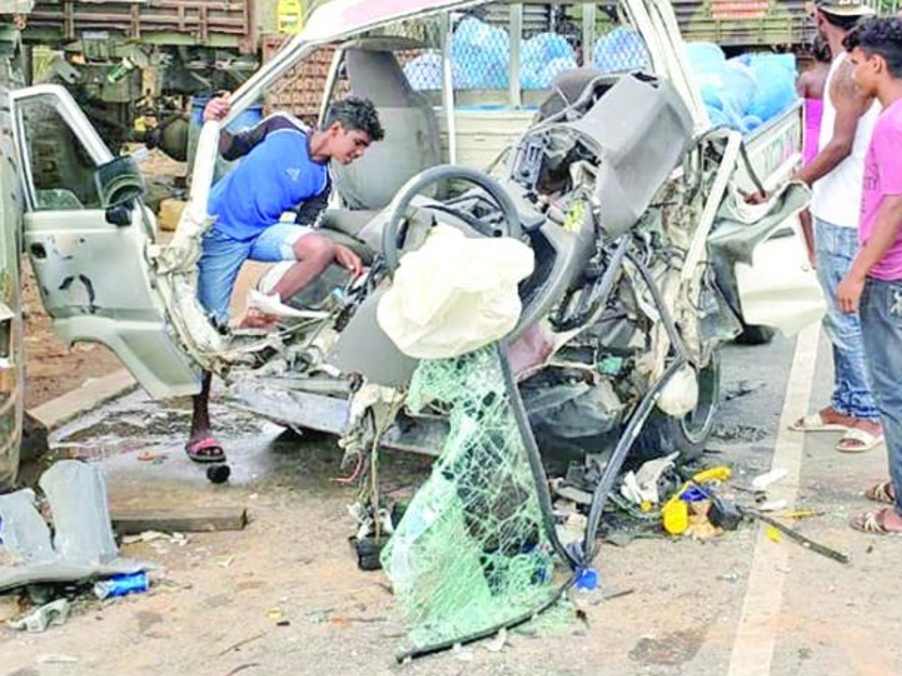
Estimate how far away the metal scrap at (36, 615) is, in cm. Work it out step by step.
Edge pixels: (10, 627), (70, 600)
Real span ≈ 18.7 cm
Apparent span = √((70 - 10)² + (627 - 600)²) = 66 px
Focal length ≈ 1460 px
Depth = focal length × real span / apparent span = 1460 × 18.7 / 66 = 413.7 cm
